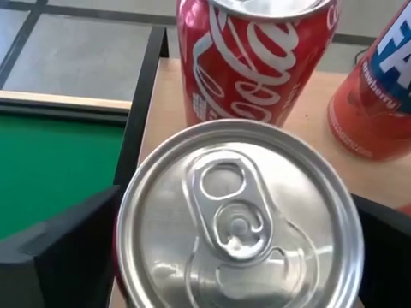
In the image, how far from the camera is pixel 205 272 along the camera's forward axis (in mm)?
70

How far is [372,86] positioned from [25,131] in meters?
0.403

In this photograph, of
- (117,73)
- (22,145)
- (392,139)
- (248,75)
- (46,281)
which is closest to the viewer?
(46,281)

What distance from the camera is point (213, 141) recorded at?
3.36 inches

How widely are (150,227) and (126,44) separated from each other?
150.7 cm

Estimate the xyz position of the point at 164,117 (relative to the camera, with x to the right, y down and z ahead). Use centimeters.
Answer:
(-3.1, -2.7, 20.9)

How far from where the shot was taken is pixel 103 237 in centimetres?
8.8

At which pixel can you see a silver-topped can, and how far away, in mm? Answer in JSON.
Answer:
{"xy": [234, 217], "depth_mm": 75}

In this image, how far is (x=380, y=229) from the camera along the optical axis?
0.076 meters

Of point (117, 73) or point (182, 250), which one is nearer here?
point (182, 250)

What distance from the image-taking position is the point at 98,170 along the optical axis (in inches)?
13.97

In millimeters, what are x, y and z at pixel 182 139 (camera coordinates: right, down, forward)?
(-7, -4, 83)

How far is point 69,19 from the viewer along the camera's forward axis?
1.485 metres

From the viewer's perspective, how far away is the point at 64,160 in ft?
1.182

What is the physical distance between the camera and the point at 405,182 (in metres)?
0.191

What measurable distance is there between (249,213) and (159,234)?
0.025m

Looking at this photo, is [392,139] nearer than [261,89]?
No
